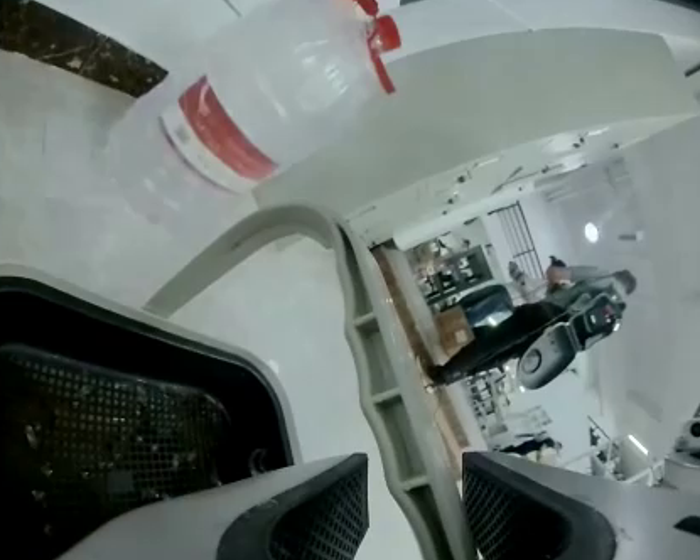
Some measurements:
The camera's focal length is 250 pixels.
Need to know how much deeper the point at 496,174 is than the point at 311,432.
34.0 cm.
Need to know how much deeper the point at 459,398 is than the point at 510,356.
53.7 cm.
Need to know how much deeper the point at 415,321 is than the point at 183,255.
114.9 cm.
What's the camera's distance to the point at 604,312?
101.9 cm.
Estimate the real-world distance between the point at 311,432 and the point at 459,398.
163.6 cm.
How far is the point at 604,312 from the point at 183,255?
187.6 cm.
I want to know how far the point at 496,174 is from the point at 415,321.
104.4 cm.
